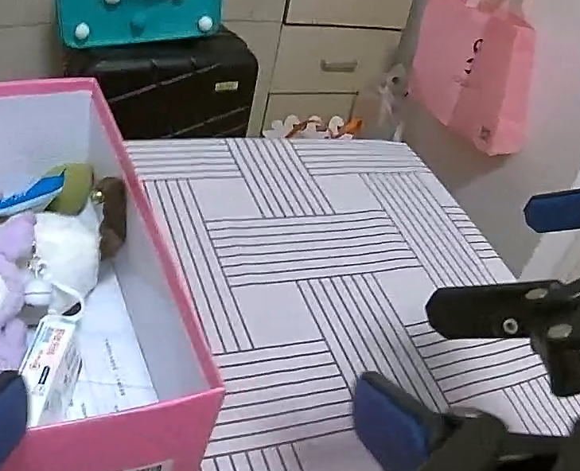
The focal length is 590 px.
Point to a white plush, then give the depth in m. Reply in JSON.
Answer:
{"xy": [66, 252], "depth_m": 0.344}

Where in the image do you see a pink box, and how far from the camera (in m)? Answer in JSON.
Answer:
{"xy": [98, 450], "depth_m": 0.231}

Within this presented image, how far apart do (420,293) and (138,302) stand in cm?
24.2

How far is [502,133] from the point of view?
1090 millimetres

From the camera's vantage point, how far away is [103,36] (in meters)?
0.963

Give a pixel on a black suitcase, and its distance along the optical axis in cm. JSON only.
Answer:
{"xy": [178, 83], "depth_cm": 103.6}

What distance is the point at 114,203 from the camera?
0.361 meters

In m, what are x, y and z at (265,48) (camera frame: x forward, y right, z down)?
(1.326, -0.048, -0.429)

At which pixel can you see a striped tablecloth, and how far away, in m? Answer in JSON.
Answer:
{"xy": [337, 268], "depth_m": 0.492}

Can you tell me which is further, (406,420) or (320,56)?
(320,56)

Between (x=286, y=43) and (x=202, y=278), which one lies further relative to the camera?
(x=286, y=43)

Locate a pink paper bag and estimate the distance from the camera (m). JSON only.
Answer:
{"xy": [471, 77], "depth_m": 1.142}

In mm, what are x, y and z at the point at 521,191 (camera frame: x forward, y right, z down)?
(1131, 469, -88)

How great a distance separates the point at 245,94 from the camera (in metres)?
1.122

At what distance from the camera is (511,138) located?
1.102 metres

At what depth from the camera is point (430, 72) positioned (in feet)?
4.068

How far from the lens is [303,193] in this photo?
0.561m

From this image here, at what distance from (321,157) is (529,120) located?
658 mm

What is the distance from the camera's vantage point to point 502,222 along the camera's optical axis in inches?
46.94

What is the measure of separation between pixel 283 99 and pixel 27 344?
1.206 metres

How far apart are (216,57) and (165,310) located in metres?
0.828
